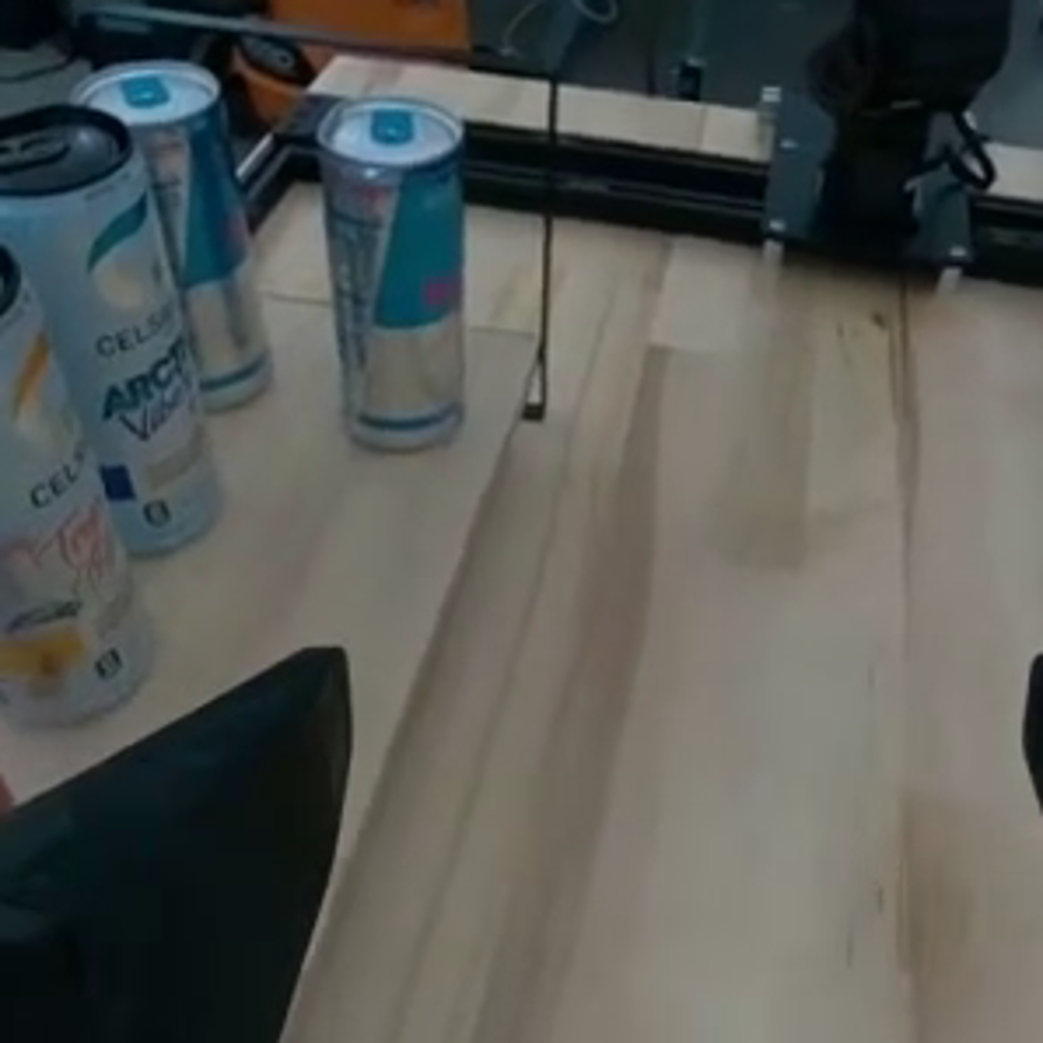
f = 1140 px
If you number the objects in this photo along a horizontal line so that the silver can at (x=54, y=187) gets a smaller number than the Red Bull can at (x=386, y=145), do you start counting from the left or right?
left
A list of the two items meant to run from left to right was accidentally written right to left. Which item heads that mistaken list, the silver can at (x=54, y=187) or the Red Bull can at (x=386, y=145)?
the Red Bull can
